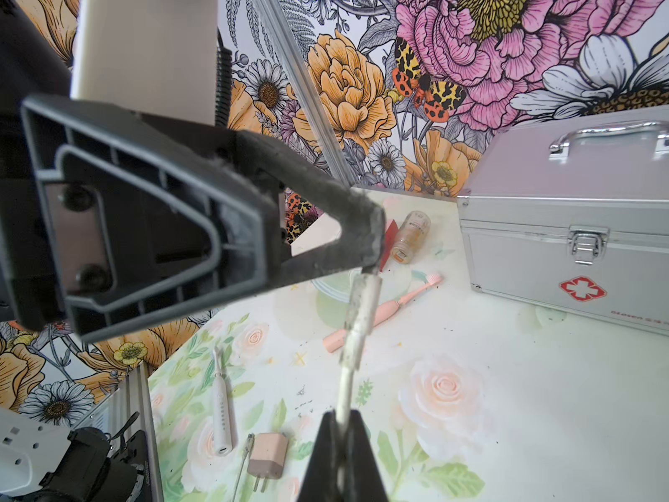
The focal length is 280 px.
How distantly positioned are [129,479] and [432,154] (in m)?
0.756

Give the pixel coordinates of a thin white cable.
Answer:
(348, 386)

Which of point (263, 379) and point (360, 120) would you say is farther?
point (360, 120)

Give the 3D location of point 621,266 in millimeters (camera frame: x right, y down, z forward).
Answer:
(286, 14, 272)

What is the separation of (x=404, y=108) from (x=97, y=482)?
0.768m

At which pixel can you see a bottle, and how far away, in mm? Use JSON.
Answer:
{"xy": [412, 234], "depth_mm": 520}

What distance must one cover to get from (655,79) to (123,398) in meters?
0.994

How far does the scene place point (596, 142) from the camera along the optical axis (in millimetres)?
296

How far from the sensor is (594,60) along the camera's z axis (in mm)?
338

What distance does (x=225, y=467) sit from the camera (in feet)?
1.335

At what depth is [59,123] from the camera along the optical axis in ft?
0.258

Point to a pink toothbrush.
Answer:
(381, 313)

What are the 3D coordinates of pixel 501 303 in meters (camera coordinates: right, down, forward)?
(0.240, 0.070, 0.394)

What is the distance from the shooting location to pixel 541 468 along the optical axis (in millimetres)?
260

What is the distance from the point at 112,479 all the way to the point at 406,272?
53.5 centimetres

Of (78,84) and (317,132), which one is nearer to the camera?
(78,84)

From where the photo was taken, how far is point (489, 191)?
0.316 m

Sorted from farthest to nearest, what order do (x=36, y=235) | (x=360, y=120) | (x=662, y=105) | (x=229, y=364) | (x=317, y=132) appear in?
(x=317, y=132) > (x=360, y=120) > (x=229, y=364) > (x=662, y=105) > (x=36, y=235)

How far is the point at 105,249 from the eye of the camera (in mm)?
86

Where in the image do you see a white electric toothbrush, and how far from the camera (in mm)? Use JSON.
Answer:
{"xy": [222, 413], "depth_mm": 458}

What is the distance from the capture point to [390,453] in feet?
1.068
